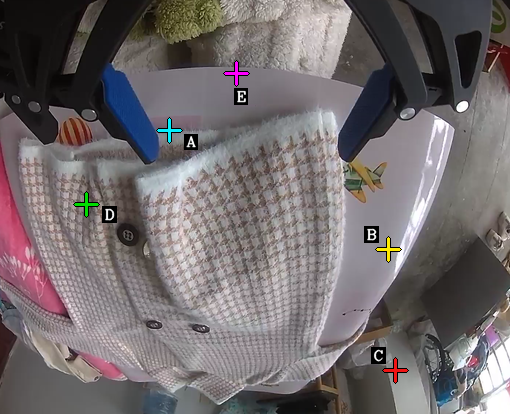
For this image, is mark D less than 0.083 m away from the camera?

No.

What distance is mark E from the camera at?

0.169 m.

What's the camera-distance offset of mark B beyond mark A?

0.056 m.

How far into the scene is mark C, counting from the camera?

0.974 m.

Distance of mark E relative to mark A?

0.080 m.

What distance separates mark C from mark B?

1.482 m.

